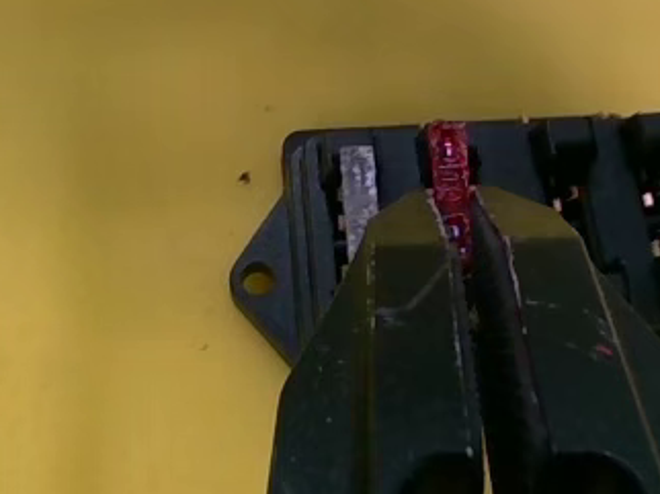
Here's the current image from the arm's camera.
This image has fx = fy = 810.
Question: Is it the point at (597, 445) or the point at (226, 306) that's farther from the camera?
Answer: point at (226, 306)

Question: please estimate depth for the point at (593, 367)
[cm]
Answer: 6.5

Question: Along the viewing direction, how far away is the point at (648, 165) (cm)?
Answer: 12.4

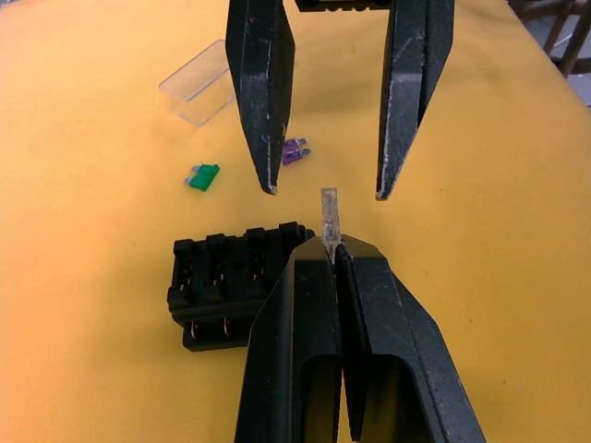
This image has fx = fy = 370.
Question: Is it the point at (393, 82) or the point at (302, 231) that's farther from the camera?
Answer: point at (302, 231)

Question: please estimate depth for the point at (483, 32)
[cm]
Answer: 24.3

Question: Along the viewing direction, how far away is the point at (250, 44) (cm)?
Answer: 9.9

